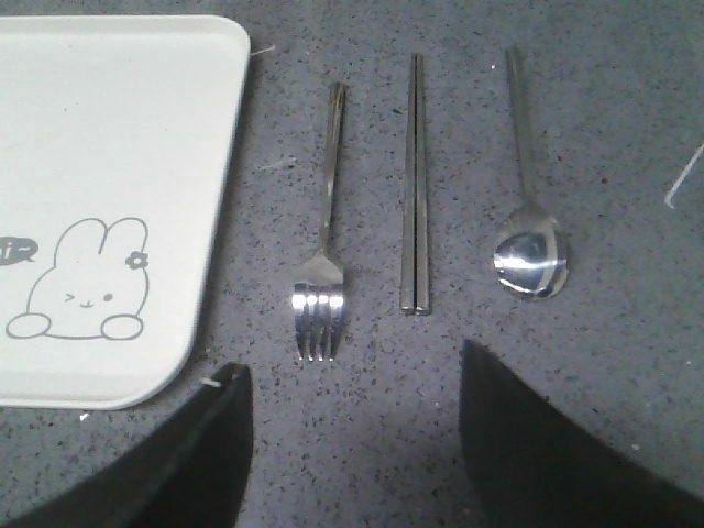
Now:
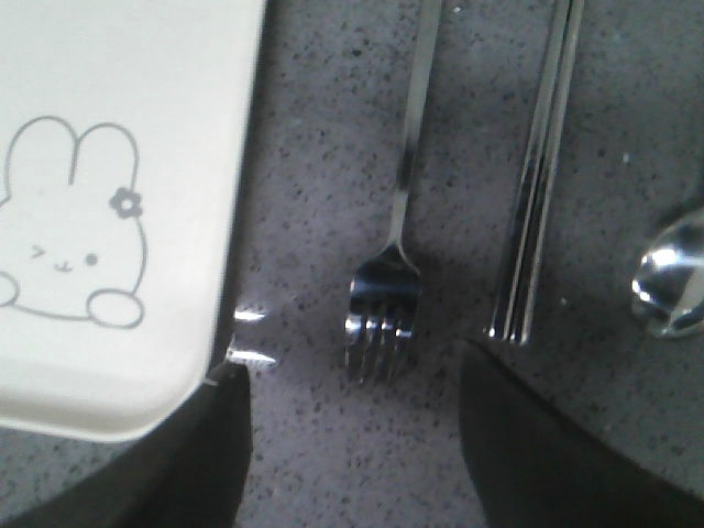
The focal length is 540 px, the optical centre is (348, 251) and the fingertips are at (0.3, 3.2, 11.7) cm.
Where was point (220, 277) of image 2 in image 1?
[199, 301]
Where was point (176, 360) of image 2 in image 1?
[165, 355]
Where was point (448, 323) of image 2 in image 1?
[371, 309]
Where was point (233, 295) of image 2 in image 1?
[210, 311]
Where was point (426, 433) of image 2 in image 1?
[367, 391]
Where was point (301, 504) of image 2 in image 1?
[268, 464]
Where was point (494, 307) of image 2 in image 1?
[403, 295]
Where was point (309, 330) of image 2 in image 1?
[268, 328]
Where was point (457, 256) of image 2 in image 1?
[372, 267]
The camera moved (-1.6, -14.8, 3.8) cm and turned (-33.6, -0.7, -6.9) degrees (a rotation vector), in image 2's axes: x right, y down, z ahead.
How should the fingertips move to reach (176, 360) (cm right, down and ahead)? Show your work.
Same point in image 1: (165, 355)
Lens distortion: small
Corrected for the turn = (165, 355) rotated by (33.6, 0.7, 6.9) degrees = (167, 1)
Shift in y = 1 - 360 = -359 px
Pixels from centre = 1 - 251 = -250 px
Depth = (focal length * move down - pixels from centre * move ahead) / shift = (540 * (-14.8) - (-250) * 3.8) / (-359) = (-7992 - (-950)) / (-359) = -7042 / (-359) = 19.6 cm
Right of the camera = (x - centre x) * depth / focal length = (176 - 348) * 19.6 / 540 = -6.2 cm
Down from the camera = (y - centre y) * depth / focal length = (360 - 251) * 19.6 / 540 = 4.0 cm
From the fingertips = (right, down, depth) - fingertips = (-6.2, 4.0, 19.6) - (0.3, 3.2, 11.7) = (-6.5, 0.8, 7.9) cm
Is that point where the fingertips would close? no
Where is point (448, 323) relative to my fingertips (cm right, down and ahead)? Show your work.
Same point in image 1: (371, 309)
Lens distortion: small
Corrected for the turn = (371, 309) rotated by (33.6, 0.7, 6.9) degrees = (394, -26)
Shift in y = -26 - 323 = -349 px
Pixels from centre = -26 - 251 = -277 px
Depth = (focal length * move down - pixels from centre * move ahead) / shift = (540 * (-14.8) - (-277) * 3.8) / (-349) = (-7992 - (-1052.6)) / (-349) = -6939.4 / (-349) = 19.9 cm
Right of the camera = (x - centre x) * depth / focal length = (448 - 348) * 19.9 / 540 = 3.7 cm
Down from the camera = (y - centre y) * depth / focal length = (323 - 251) * 19.9 / 540 = 2.7 cm
From the fingertips = (right, down, depth) - fingertips = (3.7, 2.7, 19.9) - (0.3, 3.2, 11.7) = (3.4, -0.5, 8.2) cm
Is that point where the fingertips would close? no
